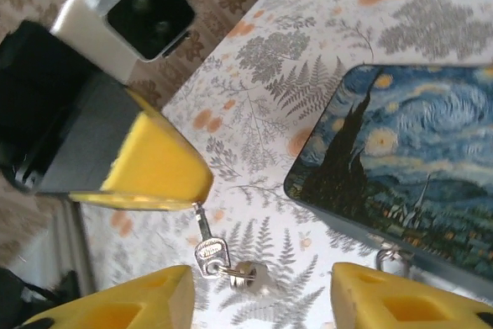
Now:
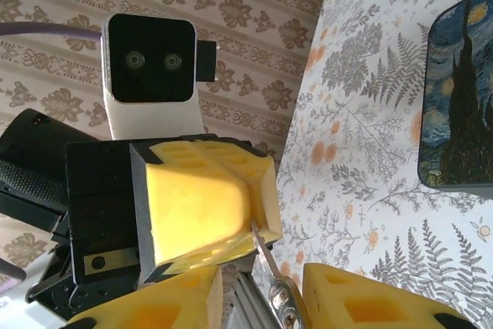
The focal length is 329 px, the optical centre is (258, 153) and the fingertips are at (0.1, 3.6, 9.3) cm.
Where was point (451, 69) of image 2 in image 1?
[347, 112]
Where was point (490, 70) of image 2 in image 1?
[371, 129]
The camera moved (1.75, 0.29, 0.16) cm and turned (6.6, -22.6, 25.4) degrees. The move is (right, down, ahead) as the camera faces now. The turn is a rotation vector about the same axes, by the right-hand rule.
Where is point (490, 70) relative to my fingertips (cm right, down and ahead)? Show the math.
Same point in image 1: (371, 129)
Lens distortion: small, but there's too little parallax to triangulate reliably
Depth by eye ≈ 18.7 cm
Right of the camera ≈ 13.4 cm
Down from the camera ≈ -4.8 cm
From the fingertips = (right, down, depth) − fingertips = (13.4, -4.8, 18.7) − (0.1, 3.6, 9.3) = (13.3, -8.4, 9.4) cm
Would closing now pinch that exact spot? no
